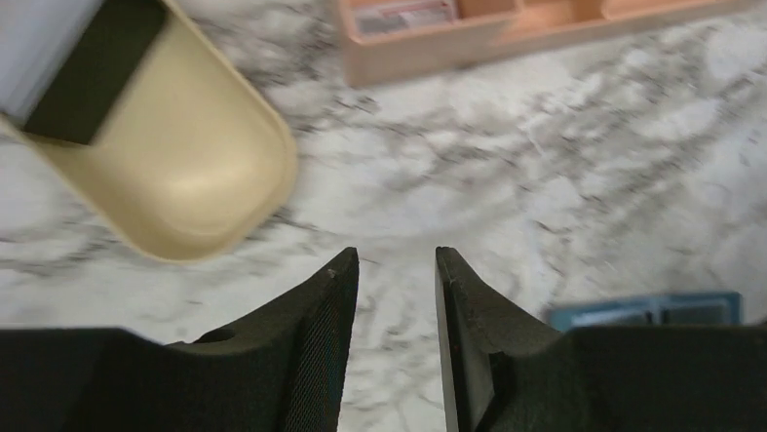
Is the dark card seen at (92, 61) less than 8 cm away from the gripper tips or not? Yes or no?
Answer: no
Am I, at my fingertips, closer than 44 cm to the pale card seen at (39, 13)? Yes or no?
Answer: yes
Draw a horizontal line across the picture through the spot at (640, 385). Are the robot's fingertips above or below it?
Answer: above
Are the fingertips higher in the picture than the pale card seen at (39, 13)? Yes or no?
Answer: no
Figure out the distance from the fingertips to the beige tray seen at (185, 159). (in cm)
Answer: approximately 17.4 cm
